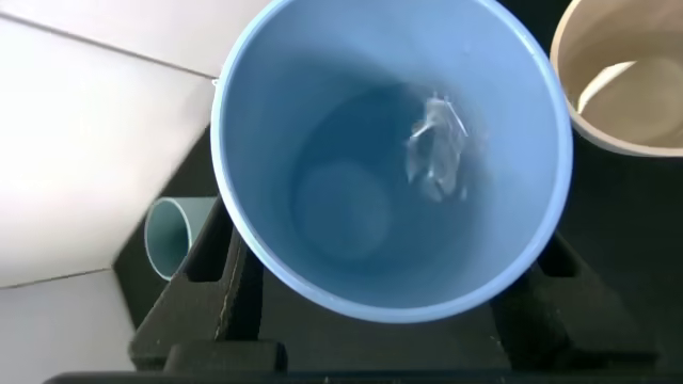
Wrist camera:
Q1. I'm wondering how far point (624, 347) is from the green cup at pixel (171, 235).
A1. 33.5 cm

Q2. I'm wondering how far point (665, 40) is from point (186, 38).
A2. 38.0 cm

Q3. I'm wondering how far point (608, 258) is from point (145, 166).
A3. 49.1 cm

